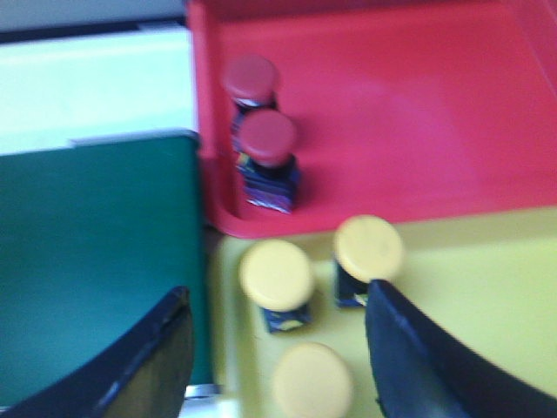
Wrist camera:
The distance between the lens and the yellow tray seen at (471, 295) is 30cm.
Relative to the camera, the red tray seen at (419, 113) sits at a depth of 37cm.
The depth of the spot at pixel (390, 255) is 23cm.
